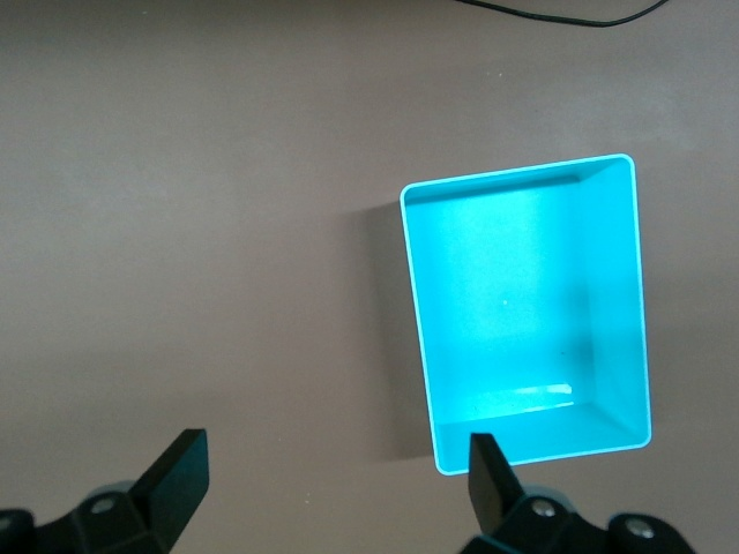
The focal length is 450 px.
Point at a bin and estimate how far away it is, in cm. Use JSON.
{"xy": [527, 300], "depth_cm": 58.0}
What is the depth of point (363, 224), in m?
0.57
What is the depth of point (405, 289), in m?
0.58
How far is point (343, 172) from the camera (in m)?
0.56
